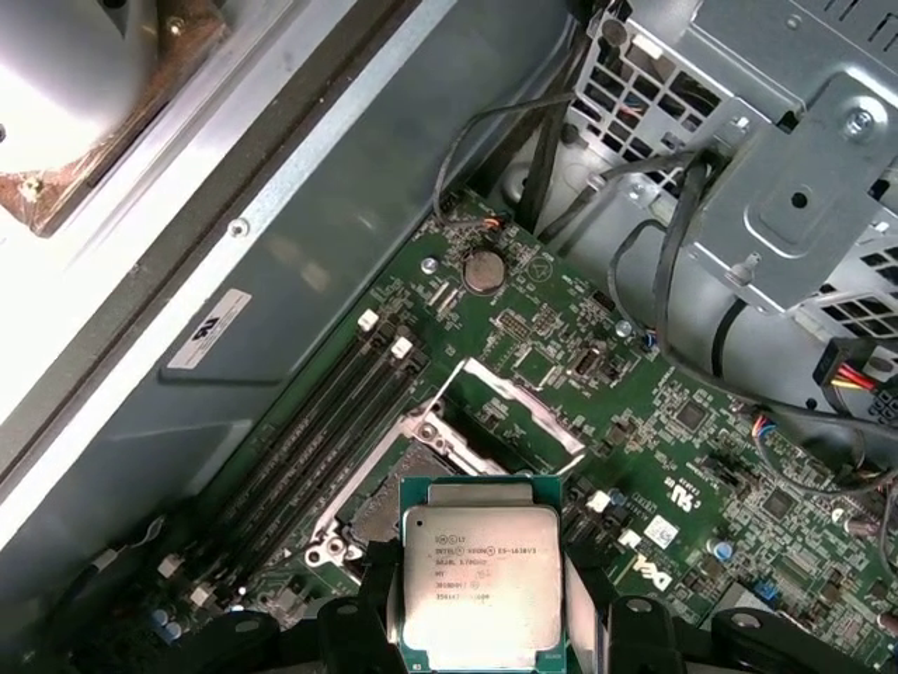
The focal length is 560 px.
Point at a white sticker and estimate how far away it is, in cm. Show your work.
Position in the image: (229, 308)
Endpoints: (179, 368), (242, 291)
Size in the image = √((242 − 179)² + (368 − 291)²) = 99 px
Actual size ≈ 3.1 cm
Distance = focal length × actual size / size in the image = 560 × 3.1 / 99 = 17.5 cm
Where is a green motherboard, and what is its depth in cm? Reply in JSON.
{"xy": [512, 351], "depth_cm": 27.4}
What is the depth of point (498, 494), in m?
0.15
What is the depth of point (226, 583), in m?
0.26
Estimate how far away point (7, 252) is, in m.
0.31
